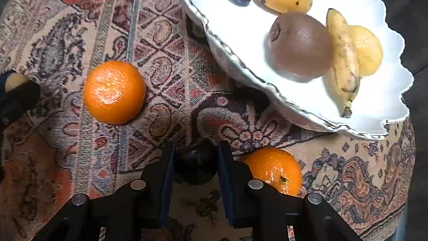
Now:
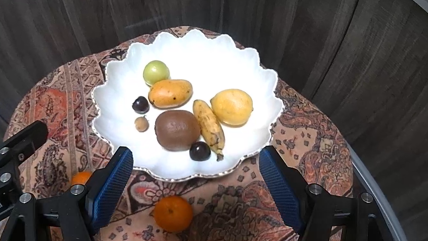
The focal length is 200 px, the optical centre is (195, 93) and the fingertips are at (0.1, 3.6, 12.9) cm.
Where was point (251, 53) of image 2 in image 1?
[378, 4]
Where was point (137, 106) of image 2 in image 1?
out of view
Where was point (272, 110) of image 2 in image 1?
[400, 79]
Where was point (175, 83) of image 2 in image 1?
out of view
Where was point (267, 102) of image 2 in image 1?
[392, 67]
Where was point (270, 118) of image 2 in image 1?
[399, 87]
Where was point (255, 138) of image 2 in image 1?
[385, 103]
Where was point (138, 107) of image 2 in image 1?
out of view
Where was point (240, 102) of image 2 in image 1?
[378, 50]
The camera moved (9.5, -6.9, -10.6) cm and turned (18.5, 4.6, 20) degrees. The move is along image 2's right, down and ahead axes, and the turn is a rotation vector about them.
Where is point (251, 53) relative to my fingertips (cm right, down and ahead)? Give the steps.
Same point in image 1: (378, 4)
Lens distortion: too large to triangulate
Depth ≈ 33.3 cm
Right of the camera ≈ 9.8 cm
Down from the camera ≈ -7.0 cm
Offset = (right, down, depth) - fingertips = (9.8, -7.0, 33.3) - (0.1, 3.6, 12.9) = (9.7, -10.6, 20.4) cm
Would closing now pinch that exact spot? no
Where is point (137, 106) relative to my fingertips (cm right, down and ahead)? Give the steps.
Same point in image 1: out of view, so can't triangulate
Depth ≈ 31.2 cm
Right of the camera ≈ -9.5 cm
Down from the camera ≈ 2.1 cm
Offset = (right, down, depth) - fingertips = (-9.5, 2.1, 31.2) - (0.1, 3.6, 12.9) = (-9.6, -1.5, 18.3) cm
Would closing now pinch that exact spot? no
